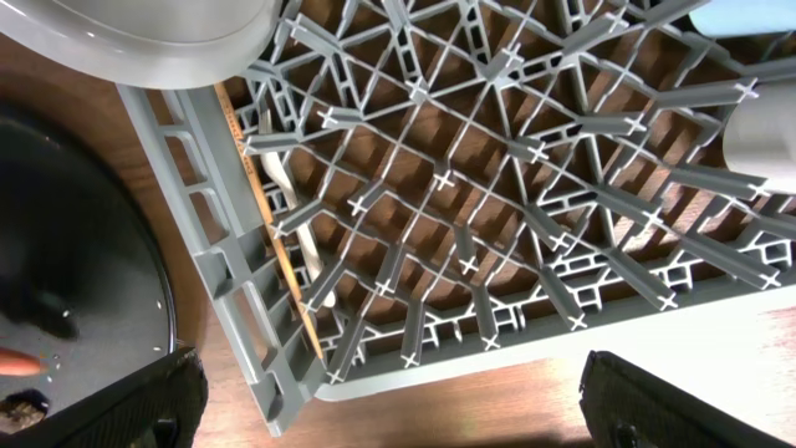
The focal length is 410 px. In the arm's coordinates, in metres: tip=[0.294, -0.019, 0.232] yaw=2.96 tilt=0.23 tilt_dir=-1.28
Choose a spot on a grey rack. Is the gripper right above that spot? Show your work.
Grey rack: pixel (289, 377)
Where the gripper would land: (427, 203)
Gap right in the picture ≈ -0.102 m
Gap up in the picture ≈ -0.127 m
Picture right, in the arm's axes = (cos(yaw), sin(yaw)) = (cos(2.96), sin(2.96)) = (-0.984, 0.181)
Picture up, in the arm's axes = (-sin(yaw), cos(yaw)) = (-0.181, -0.984)
Move = gap right × picture right + gap up × picture up = -0.102 × (-0.984, 0.181) + (-0.127) × (-0.181, -0.984) = (0.123, 0.107) m
Target = tip + move = (0.294, -0.019) + (0.123, 0.107) = (0.417, 0.088) m
Length of the move = √(0.123² + 0.107²) = 0.163 m
Lined up (within 0.02 m)? 0.163 ≥ 0.02, so no
